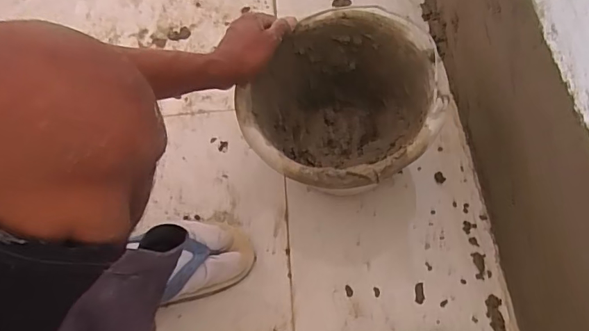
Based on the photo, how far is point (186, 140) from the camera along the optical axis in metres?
0.741

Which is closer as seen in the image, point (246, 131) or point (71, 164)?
point (71, 164)

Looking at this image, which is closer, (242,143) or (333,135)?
(333,135)

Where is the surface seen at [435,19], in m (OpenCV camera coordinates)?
(0.250, -0.259, 0.793)

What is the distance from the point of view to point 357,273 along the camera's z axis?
24.36 inches

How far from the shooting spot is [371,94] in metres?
0.680

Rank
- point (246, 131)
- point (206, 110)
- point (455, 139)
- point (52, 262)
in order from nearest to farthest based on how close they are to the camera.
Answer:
point (52, 262)
point (246, 131)
point (455, 139)
point (206, 110)

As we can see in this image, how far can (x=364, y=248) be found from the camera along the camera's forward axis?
636 millimetres

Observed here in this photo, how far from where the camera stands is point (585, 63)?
39.6 cm

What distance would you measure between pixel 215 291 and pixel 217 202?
0.436 ft

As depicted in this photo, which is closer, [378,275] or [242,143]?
[378,275]

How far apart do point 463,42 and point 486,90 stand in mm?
121

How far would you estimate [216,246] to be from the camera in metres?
0.623

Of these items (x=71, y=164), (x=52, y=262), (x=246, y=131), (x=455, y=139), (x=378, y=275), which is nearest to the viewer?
(x=71, y=164)

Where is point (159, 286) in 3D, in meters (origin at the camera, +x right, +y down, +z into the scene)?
(-0.104, 0.093, 0.376)

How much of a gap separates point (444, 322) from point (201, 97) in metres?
0.499

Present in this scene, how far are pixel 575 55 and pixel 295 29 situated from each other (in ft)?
1.133

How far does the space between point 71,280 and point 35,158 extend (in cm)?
10.3

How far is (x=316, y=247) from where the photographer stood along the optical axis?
0.638m

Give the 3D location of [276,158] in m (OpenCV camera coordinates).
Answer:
(-0.019, -0.008, 0.526)

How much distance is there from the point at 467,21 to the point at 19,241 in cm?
64.1

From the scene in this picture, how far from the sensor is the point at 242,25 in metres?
0.572

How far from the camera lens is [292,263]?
63.4cm
